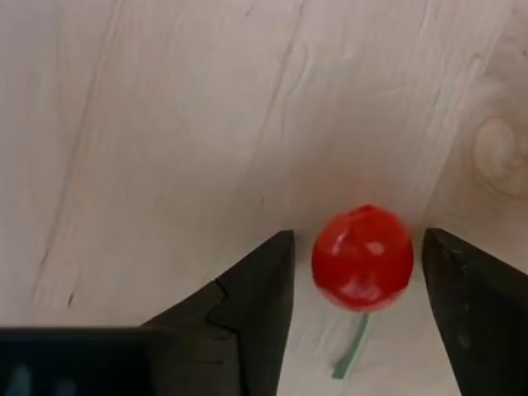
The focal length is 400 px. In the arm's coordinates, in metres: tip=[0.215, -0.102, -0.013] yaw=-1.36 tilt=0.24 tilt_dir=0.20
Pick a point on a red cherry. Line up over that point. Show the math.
Red cherry: at (363, 257)
Where the gripper would land: (350, 247)
Offset right in the picture ≈ 0.001 m
Offset up in the picture ≈ 0.004 m
Picture right, in the arm's axes = (cos(yaw), sin(yaw)) = (cos(-1.36), sin(-1.36)) = (0.209, -0.978)
Picture up, in the arm's axes = (-sin(yaw), cos(yaw)) = (0.978, 0.209)
Move = offset right × picture right + offset up × picture up = 0.001 × (0.209, -0.978) + 0.004 × (0.978, 0.209) = (0.004, 0.000) m
Target = tip + move = (0.215, -0.102) + (0.004, 0.000) = (0.219, -0.102) m
Length of the move = √(0.004² + 0.000²) = 0.004 m
Lined up before moving (within 0.02 m)? 0.004 < 0.02, so yes
